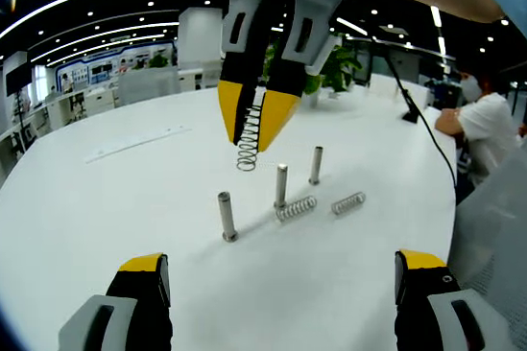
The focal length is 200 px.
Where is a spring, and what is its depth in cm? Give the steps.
Pixel: (293, 210)
Endpoints: (277, 216), (316, 200)
Size in the image = sqrt((316 - 277)^2 + (216 - 200)^2) = 42 px
Actual size: about 5.4 cm
Distance from the camera = focal length * actual size / size in the image = 200 * 5.4 / 42 = 25.7 cm
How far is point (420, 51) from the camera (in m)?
4.170
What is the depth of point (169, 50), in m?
5.051
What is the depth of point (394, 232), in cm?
21.6
